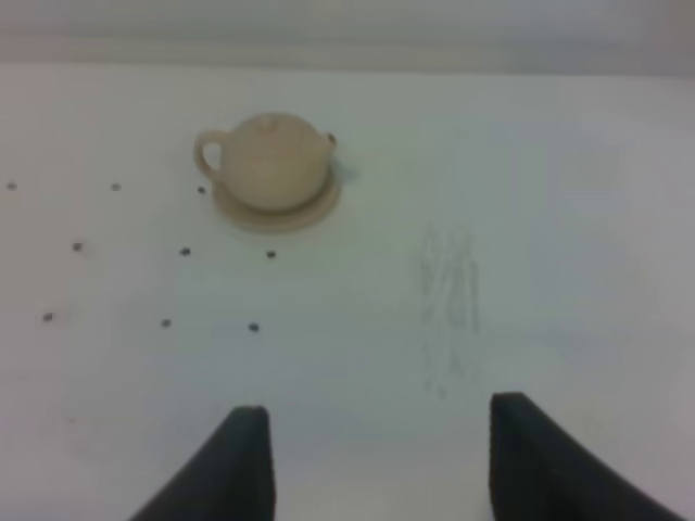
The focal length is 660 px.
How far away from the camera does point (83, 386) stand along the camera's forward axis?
0.457 metres

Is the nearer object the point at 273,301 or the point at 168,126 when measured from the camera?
the point at 273,301

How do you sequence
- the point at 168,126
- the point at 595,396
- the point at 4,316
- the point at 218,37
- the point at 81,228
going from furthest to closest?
the point at 218,37 > the point at 168,126 > the point at 81,228 > the point at 4,316 > the point at 595,396

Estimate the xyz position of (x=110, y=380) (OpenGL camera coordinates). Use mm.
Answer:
(-165, -82, -460)

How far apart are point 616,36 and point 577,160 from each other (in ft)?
0.609

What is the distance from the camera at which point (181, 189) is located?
58.5 cm

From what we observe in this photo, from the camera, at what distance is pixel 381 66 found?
71.0 cm

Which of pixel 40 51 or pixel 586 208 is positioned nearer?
pixel 586 208

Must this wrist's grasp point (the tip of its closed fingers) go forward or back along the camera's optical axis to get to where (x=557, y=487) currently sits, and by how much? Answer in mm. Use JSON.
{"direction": "back", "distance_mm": 35}

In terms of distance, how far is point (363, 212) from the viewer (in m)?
0.563

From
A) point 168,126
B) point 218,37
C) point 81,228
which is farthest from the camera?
point 218,37

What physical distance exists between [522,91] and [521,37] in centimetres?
7.2

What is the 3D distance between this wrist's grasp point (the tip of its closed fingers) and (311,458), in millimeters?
315

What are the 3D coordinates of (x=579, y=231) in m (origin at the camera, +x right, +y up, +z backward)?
(0.187, 0.025, -0.542)

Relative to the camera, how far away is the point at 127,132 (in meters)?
0.641

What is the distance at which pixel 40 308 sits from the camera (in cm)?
50.2

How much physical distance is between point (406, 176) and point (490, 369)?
20.6 centimetres

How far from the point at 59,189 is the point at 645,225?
1.645ft

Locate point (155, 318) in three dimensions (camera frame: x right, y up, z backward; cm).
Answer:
(-14.4, -4.2, -49.4)

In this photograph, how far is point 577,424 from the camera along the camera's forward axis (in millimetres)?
431

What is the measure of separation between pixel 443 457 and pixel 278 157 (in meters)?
0.255

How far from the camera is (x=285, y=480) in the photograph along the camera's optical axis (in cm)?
41.1

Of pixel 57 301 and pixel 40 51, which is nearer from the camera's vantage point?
pixel 57 301

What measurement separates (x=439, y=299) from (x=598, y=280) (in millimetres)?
124

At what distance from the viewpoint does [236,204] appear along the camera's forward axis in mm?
544

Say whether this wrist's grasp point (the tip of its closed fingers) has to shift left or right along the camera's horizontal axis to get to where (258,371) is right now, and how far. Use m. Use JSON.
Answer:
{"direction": "left", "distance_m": 0.066}

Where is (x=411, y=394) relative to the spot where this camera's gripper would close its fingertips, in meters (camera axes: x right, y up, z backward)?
(0.039, -0.060, -0.327)
